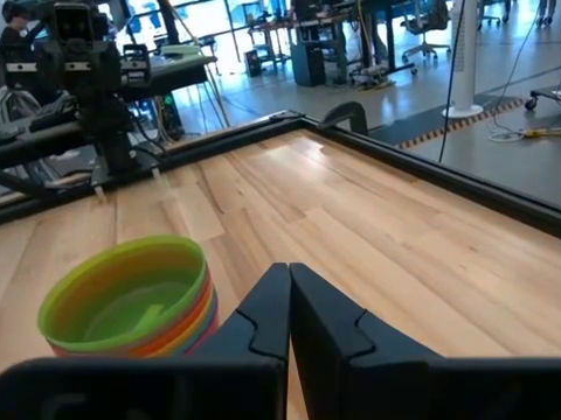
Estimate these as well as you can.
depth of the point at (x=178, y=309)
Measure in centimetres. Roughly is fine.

24

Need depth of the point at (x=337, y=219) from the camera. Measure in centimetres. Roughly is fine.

45

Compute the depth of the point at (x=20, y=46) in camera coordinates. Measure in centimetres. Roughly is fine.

46

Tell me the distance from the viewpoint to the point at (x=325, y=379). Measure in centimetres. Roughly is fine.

7

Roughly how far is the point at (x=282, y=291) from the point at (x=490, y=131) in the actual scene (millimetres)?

3328

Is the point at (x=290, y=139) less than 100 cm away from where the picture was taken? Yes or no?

yes

